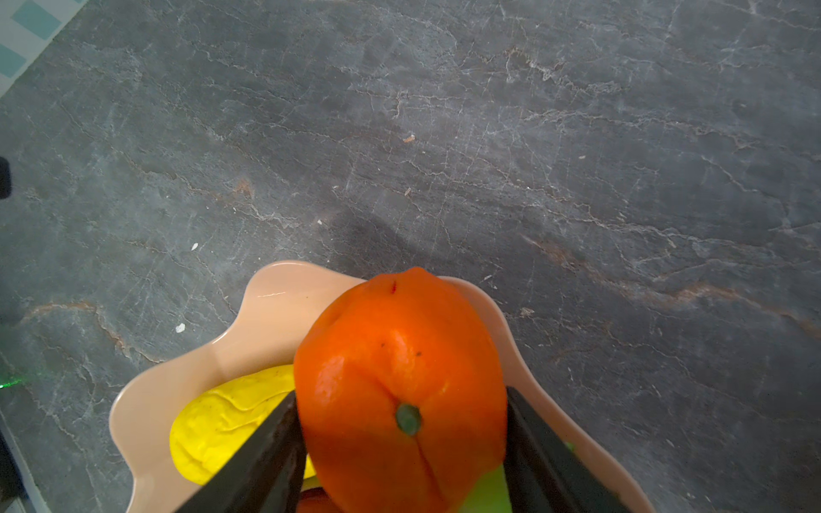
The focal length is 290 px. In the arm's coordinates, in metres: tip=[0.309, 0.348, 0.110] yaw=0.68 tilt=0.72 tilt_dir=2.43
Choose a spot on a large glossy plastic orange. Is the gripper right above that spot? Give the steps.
Large glossy plastic orange: pixel (400, 377)
Where the gripper would land: (400, 409)
Gap right in the picture: about 0.004 m
Gap up in the picture: about 0.012 m
Picture right, in the arm's axes = (cos(yaw), sin(yaw)) = (cos(0.68), sin(0.68)) = (0.778, 0.629)
Picture up, in the arm's axes = (-sin(yaw), cos(yaw)) = (-0.629, 0.778)
Move = gap right * picture right + gap up * picture up = 0.004 * (0.778, 0.629) + 0.012 * (-0.629, 0.778) = (-0.004, 0.012) m
New position = tip + move = (0.309, 0.348) + (-0.004, 0.012) = (0.305, 0.360) m
Distance to move = sqrt((-0.004)^2 + 0.012^2) = 0.013 m
Lined up (within 0.02 m)? 0.013 < 0.02, so yes
